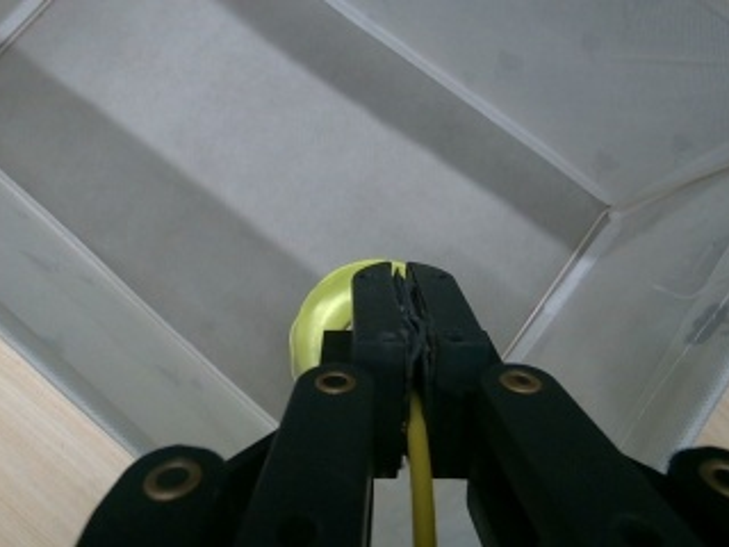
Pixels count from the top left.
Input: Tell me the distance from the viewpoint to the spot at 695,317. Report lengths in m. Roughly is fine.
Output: 0.18m.
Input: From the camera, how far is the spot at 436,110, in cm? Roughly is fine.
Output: 37cm.
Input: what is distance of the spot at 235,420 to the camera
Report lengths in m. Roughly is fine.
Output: 0.29m.
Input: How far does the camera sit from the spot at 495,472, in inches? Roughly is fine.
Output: 3in.
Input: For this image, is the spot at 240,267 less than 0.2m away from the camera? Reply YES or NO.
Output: NO.
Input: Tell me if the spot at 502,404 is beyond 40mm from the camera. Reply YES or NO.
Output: YES.
